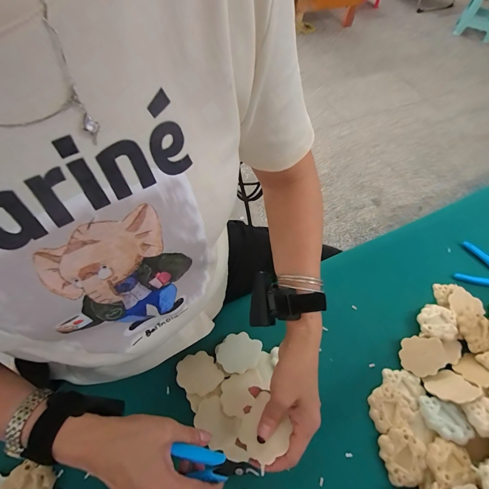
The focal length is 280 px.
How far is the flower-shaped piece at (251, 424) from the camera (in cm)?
31.3
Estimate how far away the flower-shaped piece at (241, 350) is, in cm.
43.5
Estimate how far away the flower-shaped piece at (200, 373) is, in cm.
41.9
